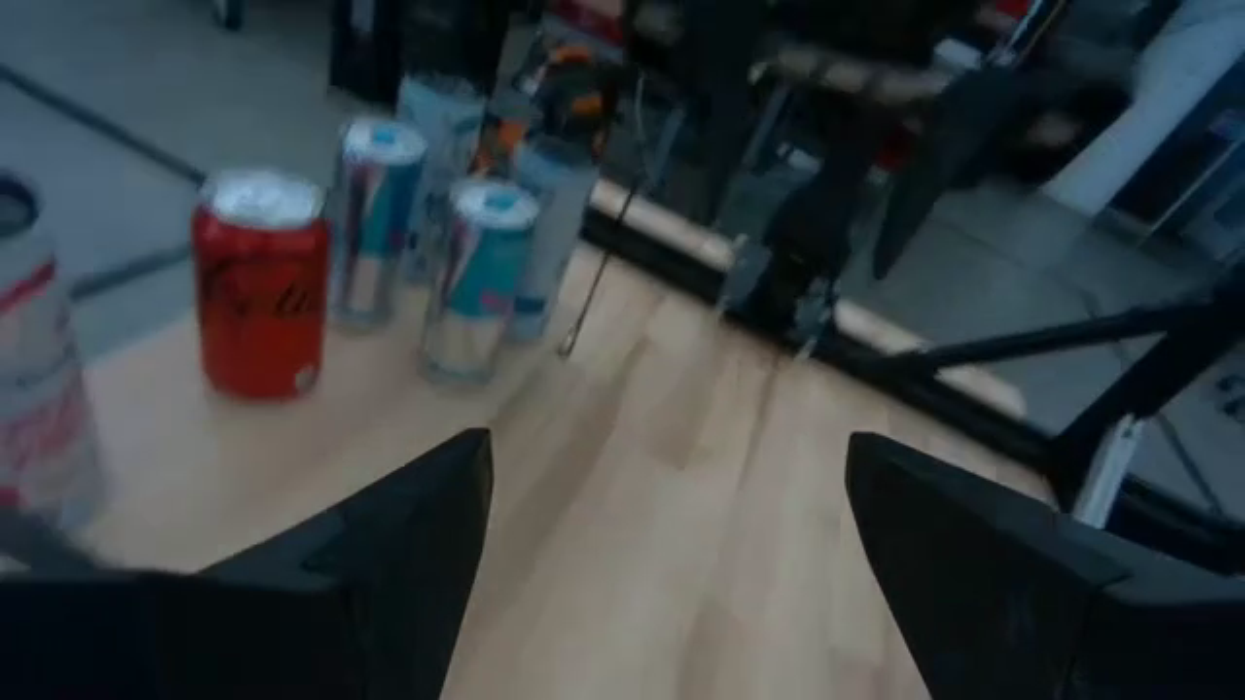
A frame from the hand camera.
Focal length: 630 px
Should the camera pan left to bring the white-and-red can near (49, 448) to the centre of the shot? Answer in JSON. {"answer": "yes"}
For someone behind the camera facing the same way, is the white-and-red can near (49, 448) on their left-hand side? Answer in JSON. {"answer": "yes"}
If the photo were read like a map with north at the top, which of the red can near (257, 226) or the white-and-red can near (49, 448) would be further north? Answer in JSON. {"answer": "the red can"}
